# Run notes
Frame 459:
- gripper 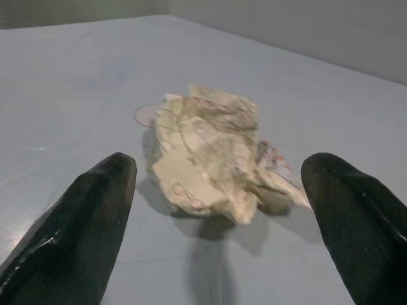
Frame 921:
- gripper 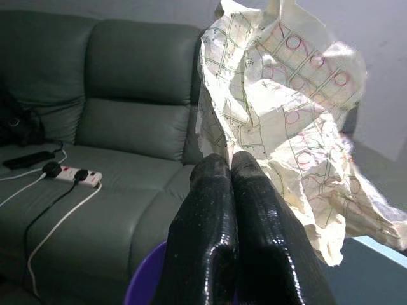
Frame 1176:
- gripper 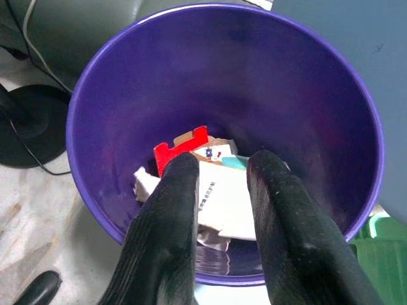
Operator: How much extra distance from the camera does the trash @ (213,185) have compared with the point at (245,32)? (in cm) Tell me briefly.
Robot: 9.8 cm farther.
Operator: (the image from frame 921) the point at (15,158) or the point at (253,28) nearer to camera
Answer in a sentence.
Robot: The point at (253,28) is closer to the camera.
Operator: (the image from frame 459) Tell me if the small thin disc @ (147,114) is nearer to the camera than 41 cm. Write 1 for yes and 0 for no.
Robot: 1
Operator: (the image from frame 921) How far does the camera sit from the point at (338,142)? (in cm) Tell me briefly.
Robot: About 15.1 cm from the camera.
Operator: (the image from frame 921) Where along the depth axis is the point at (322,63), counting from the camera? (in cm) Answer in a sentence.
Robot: The camera is 15.0 cm from the point at (322,63).
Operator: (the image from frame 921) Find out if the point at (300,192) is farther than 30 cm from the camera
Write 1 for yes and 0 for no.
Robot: 0
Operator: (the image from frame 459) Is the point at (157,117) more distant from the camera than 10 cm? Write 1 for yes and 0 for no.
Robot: 1
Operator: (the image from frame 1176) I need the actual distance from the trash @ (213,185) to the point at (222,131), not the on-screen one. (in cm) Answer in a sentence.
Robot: It's about 10.6 cm.
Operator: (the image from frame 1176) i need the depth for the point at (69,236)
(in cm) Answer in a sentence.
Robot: It's about 68.9 cm away.
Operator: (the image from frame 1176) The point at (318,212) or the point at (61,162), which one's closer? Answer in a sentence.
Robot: The point at (318,212) sits closer.
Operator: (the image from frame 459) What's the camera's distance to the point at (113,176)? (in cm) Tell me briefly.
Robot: Close to 7.8 cm.
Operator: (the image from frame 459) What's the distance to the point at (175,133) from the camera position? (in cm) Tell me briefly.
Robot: 21.3 cm, roughly.
